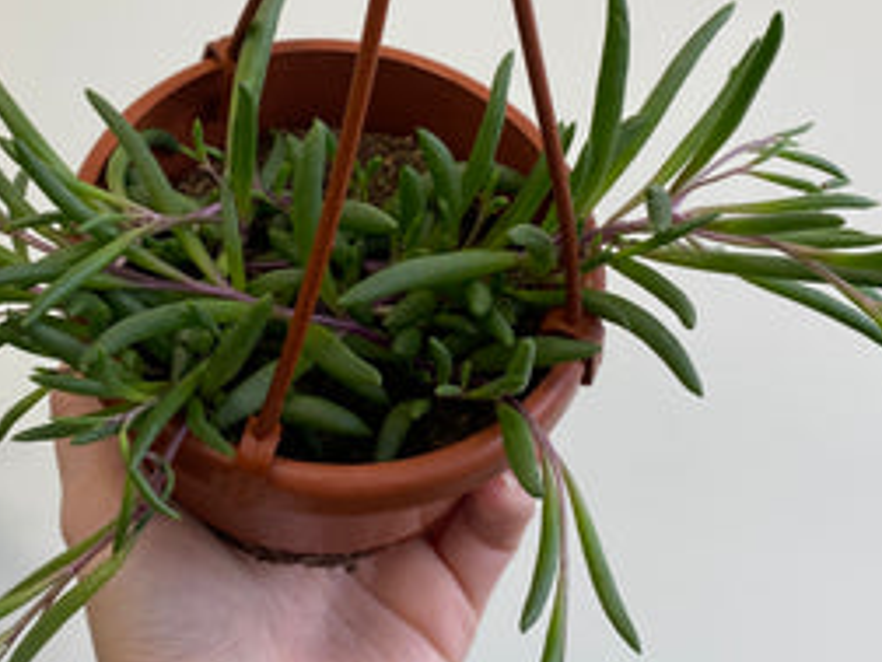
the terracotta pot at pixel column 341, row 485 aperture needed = 11.0 centimeters
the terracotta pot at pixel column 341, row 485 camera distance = 46.6 centimeters
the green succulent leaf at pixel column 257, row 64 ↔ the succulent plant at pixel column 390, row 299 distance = 5.9 centimeters
